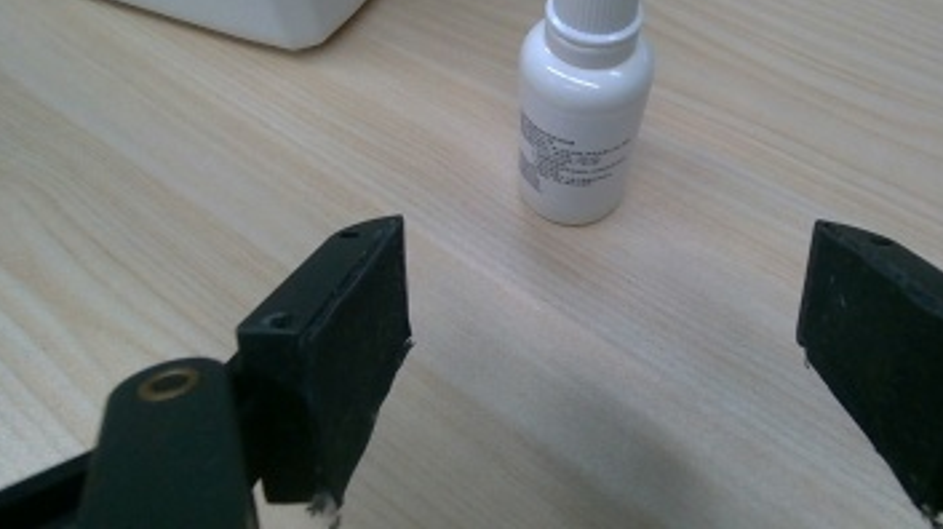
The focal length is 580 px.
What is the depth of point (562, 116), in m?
0.132
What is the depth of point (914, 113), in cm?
20.2
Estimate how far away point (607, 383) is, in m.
0.142
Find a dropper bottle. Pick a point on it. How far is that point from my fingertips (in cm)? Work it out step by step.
Where the fingertips would meet: at (592, 242), depth ≈ 11.2 cm
Dropper bottle: at (586, 86), depth ≈ 12.6 cm
Forward = object depth - fingertip depth = 12.6 - 11.2 = 1.4 cm
Right of the fingertips ≈ 0.0 cm
Down from the fingertips ≈ -3.3 cm
Straight-line distance = √(forward² + right² + down²) = √(1.4² + 0.0² + (-3.3)²) = 3.6 cm
